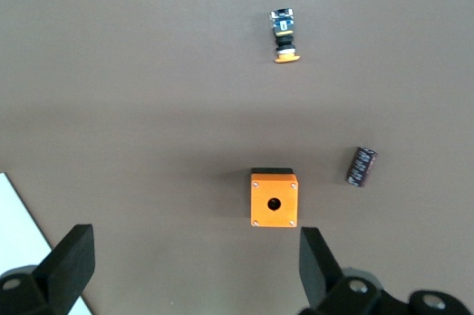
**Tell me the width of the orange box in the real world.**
73 millimeters

